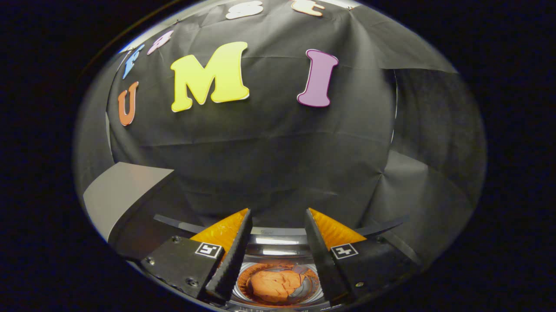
* **depth order point [306, 56] vs point [322, 246] - farther:** Point [306, 56].
* **depth order point [310, 114] vs point [331, 212] - farther:** Point [331, 212].
* **point [306, 56] distance from point [340, 188]:** 0.593 metres.
* **viewer distance to point [218, 175]:** 0.516 metres.
* **point [340, 188] z-depth:** 0.532 metres.
* **estimated 3D distance, point [322, 246] to point [218, 175]:** 0.526 metres.
* **distance camera to point [203, 163]:** 0.495 metres.
* **point [310, 114] ↔ point [203, 163] distance:** 0.459 metres.
